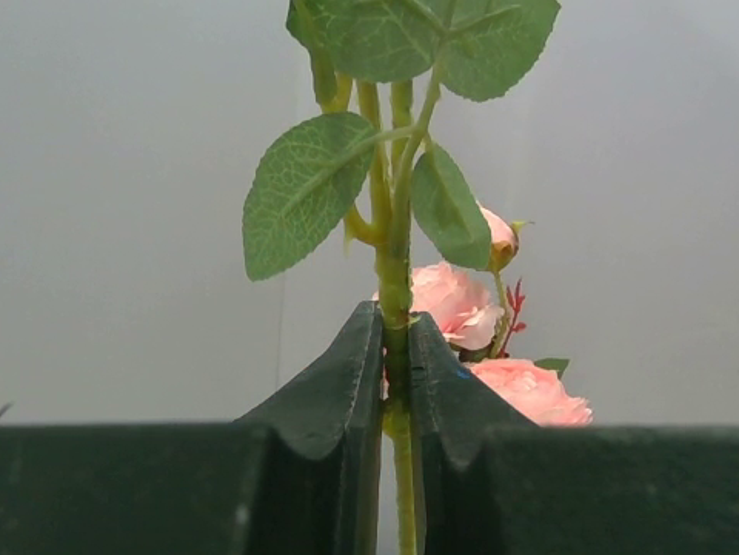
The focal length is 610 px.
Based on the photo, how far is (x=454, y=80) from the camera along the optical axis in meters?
0.117

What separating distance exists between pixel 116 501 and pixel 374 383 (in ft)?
0.247

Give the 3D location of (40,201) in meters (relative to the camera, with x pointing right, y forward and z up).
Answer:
(-0.221, 0.415, 0.052)

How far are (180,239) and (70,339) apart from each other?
0.128 meters

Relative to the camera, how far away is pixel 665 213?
1.788 ft

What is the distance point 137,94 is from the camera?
471 mm

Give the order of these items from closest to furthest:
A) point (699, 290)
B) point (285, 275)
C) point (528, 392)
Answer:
point (528, 392), point (699, 290), point (285, 275)

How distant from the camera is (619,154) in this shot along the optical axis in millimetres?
550

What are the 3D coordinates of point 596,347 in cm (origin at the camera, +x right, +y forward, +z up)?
(22.8, 59.7, -7.0)

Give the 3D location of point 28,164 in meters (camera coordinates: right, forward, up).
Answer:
(-0.224, 0.403, 0.075)

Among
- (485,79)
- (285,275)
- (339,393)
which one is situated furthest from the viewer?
(285,275)

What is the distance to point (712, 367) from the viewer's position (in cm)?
55.9

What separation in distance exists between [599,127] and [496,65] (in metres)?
0.484

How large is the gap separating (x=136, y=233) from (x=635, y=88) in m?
0.454

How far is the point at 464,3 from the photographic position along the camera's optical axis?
110 mm

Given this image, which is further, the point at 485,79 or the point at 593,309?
the point at 593,309

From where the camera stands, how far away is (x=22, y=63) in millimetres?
388

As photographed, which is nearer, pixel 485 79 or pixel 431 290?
pixel 485 79

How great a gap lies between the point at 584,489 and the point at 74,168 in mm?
466

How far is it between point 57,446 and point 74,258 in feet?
1.491

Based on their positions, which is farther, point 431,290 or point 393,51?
point 431,290

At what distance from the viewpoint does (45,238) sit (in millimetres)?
422

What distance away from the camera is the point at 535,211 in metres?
0.591
